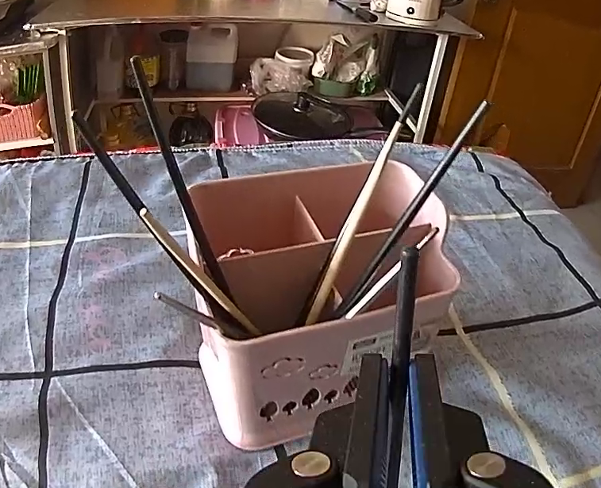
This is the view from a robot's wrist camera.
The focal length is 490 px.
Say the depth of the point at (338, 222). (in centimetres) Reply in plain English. The camera is 32.3 centimeters from the point at (338, 222).
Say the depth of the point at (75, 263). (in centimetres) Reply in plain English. The camera is 41.5 centimeters from the point at (75, 263).
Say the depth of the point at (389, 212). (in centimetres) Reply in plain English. The camera is 32.8 centimeters from the point at (389, 212).
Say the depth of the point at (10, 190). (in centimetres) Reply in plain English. The camera is 48.6 centimeters from the point at (10, 190).
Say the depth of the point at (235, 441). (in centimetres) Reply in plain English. The camera is 30.1 centimeters from the point at (235, 441).
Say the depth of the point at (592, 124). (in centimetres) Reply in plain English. The camera is 162.8 centimeters from the point at (592, 124).
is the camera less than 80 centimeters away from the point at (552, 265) yes
